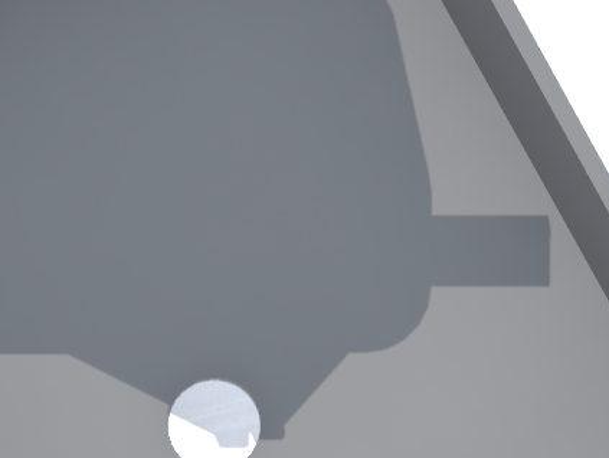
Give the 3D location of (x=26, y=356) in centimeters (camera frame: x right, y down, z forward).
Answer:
(-5.6, 2.5, 11.5)

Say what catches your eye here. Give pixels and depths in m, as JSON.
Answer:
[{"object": "tray", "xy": [244, 219], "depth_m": 0.116}, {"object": "coin", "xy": [213, 424], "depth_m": 0.116}]

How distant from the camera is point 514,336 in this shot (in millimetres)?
121

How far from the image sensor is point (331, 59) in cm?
11.5

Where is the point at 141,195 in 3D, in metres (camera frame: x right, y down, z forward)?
(-0.032, -0.007, 0.114)

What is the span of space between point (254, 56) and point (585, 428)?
101mm

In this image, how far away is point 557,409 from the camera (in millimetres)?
122

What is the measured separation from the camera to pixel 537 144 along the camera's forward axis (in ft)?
0.368

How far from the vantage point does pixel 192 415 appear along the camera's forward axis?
0.115 meters

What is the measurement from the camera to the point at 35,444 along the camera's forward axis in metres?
0.116

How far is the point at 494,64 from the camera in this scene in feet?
0.362

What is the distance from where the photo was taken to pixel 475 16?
4.21 inches
